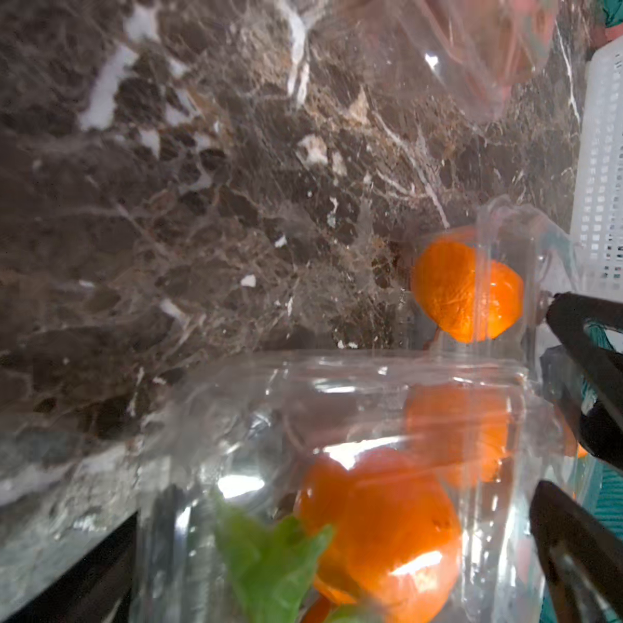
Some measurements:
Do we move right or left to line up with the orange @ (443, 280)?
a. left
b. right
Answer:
b. right
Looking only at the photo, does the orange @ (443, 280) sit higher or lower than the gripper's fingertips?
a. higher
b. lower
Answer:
a. higher
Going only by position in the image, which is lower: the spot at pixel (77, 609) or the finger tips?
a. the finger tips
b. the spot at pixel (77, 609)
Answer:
b. the spot at pixel (77, 609)
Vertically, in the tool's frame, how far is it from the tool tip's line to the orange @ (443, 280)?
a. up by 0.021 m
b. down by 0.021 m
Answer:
a. up by 0.021 m
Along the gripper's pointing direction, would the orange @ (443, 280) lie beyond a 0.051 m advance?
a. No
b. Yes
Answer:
b. Yes
